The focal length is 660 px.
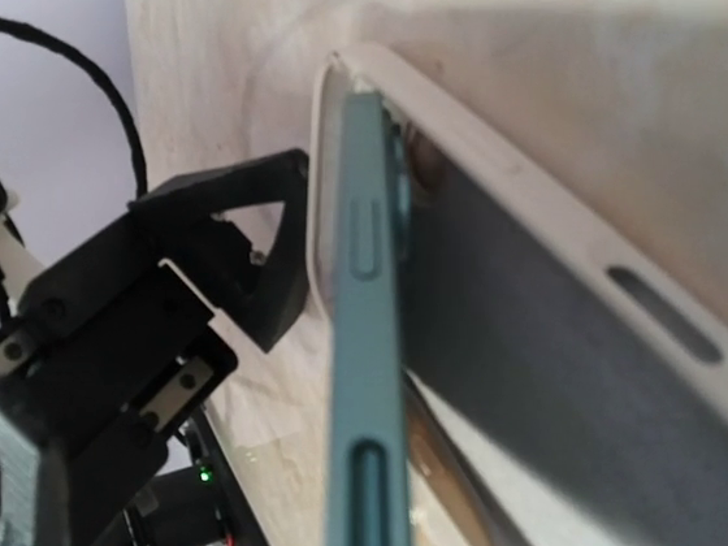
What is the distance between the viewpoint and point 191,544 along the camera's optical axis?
1.512 feet

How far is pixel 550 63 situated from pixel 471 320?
0.056m

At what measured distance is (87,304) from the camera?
0.196 meters

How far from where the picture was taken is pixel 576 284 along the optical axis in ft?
0.340

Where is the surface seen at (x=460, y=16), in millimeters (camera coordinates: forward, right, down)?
(115, 18, -47)

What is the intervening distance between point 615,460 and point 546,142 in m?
0.053

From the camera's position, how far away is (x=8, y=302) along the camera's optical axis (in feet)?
0.644

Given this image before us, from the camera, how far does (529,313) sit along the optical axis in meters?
0.117

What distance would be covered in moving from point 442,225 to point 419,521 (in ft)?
0.305

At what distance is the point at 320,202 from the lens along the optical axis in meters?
0.171

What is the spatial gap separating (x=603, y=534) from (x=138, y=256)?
166 millimetres

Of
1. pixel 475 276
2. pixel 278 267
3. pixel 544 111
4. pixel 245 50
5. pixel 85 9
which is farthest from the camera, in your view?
pixel 85 9

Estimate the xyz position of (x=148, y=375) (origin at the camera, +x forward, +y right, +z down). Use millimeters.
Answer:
(203, -68, 32)

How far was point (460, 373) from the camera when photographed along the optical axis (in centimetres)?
14.3

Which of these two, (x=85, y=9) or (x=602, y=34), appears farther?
(x=85, y=9)

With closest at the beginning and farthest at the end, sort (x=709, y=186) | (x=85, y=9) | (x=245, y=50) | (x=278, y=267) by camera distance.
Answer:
(x=709, y=186)
(x=278, y=267)
(x=245, y=50)
(x=85, y=9)

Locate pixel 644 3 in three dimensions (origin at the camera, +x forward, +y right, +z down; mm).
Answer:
(80, 37, -35)

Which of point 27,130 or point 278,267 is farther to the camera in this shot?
point 27,130

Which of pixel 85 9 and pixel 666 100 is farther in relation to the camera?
pixel 85 9

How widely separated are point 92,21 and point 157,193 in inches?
15.17

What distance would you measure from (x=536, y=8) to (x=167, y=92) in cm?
32.7

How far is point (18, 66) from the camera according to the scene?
49.4 centimetres

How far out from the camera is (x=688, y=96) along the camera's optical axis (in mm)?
77
